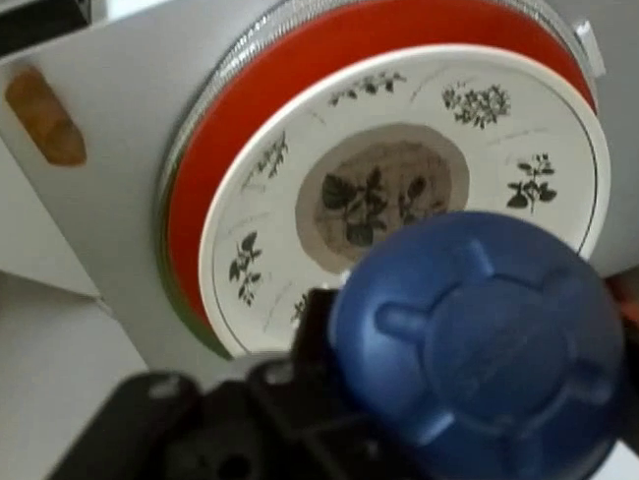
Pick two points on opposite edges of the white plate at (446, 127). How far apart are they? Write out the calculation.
Actual size ~ 31.3 cm
Edge pixels: (202, 240), (597, 122)
Size in the image = sqrt((597 - 202)**2 + (240 - 122)**2) = 412 px
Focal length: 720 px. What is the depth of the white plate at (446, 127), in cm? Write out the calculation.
Depth = focal length * actual size / size in the image = 720 * 31.3 / 412 = 54.7 cm
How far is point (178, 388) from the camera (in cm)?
11.4
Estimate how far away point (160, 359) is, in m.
0.661
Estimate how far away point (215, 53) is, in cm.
51.8
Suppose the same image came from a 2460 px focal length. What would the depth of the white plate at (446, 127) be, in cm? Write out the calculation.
Depth = focal length * actual size / size in the image = 2460 * 31.3 / 412 = 186.9 cm
